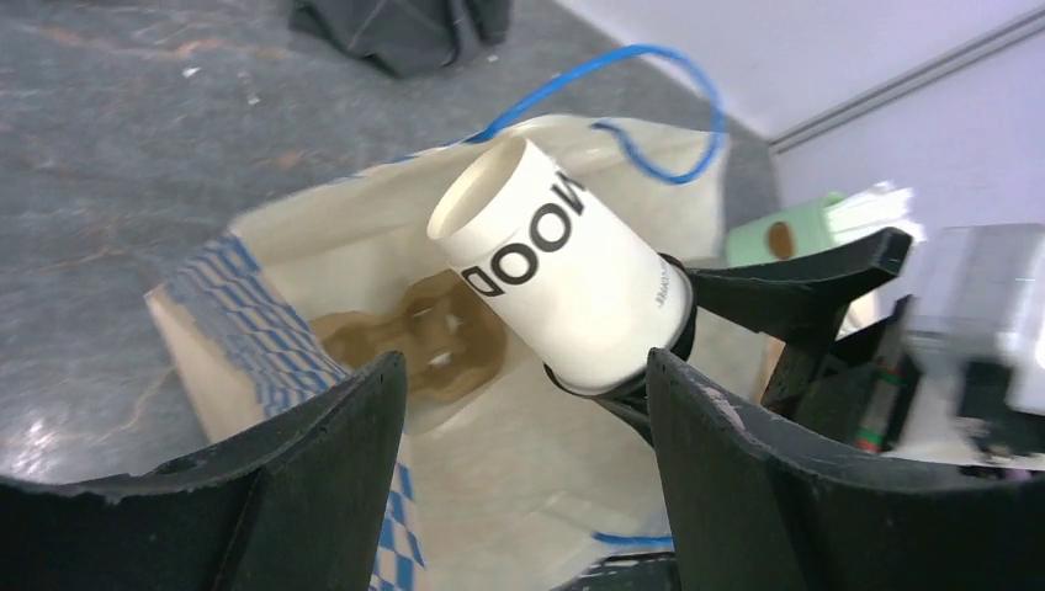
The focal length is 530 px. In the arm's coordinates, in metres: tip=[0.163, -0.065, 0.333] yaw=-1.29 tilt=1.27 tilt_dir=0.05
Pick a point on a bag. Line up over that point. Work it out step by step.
Bag: at (528, 473)
Going straight down, the gripper lands at: (274, 430)
Offset right in the image ≈ 0.238 m
Offset up in the image ≈ -0.033 m
Image right, in the arm's axes = (cos(yaw), sin(yaw)) = (cos(-1.29), sin(-1.29)) = (0.277, -0.961)
Image up, in the arm's axes = (-sin(yaw), cos(yaw)) = (0.961, 0.277)
Move = offset right × image right + offset up × image up = 0.238 × (0.277, -0.961) + (-0.033) × (0.961, 0.277) = (0.034, -0.238) m
Target = tip + move = (0.163, -0.065) + (0.034, -0.238) = (0.197, -0.303) m
Distance to move = √(0.034² + (-0.238)²) = 0.240 m
Lined up already (within 0.02 m)? 0.240 ≥ 0.02, so no
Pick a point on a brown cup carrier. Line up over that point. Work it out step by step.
Brown cup carrier: at (444, 326)
Going straight down, the gripper lands at: (274, 430)
Offset right in the image ≈ 0.122 m
Offset up in the image ≈ 0.092 m
Image right, in the arm's axes = (cos(yaw), sin(yaw)) = (cos(-1.29), sin(-1.29)) = (0.277, -0.961)
Image up, in the arm's axes = (-sin(yaw), cos(yaw)) = (0.961, 0.277)
Move = offset right × image right + offset up × image up = 0.122 × (0.277, -0.961) + 0.092 × (0.961, 0.277) = (0.122, -0.092) m
Target = tip + move = (0.163, -0.065) + (0.122, -0.092) = (0.285, -0.157) m
Distance to move = √(0.122² + (-0.092)²) = 0.153 m
Lined up already (within 0.02 m)? 0.153 ≥ 0.02, so no
